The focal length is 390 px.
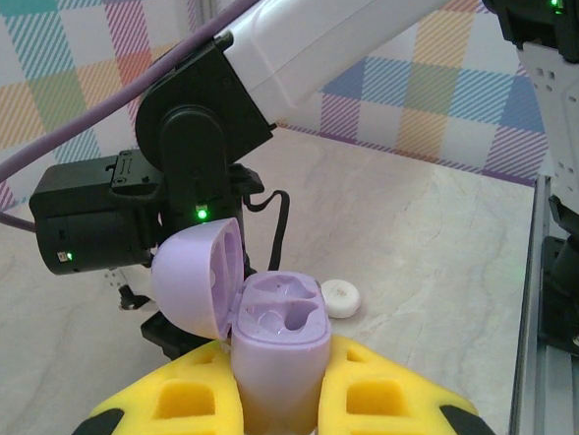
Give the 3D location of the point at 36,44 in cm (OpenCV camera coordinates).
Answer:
(-39.6, -27.1, 58.7)

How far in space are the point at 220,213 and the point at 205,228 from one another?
15.5 cm

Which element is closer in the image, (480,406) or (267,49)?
(267,49)

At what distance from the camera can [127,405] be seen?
6.2 cm

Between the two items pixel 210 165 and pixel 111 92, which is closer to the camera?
pixel 210 165

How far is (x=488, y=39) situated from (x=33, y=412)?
798 millimetres

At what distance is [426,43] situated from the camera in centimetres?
70.2

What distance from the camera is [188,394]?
0.226ft

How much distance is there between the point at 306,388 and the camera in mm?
72

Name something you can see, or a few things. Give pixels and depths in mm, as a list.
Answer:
- charging case (274, 327): 77 mm

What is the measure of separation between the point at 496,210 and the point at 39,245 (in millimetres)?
615

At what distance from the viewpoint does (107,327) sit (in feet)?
1.331

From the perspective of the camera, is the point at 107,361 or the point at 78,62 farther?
the point at 78,62

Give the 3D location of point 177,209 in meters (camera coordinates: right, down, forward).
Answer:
(-0.065, -0.005, 0.221)

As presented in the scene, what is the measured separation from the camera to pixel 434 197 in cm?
64.0

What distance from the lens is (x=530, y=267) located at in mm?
505

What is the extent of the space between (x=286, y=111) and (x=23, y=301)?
408 mm

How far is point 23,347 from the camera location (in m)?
0.380
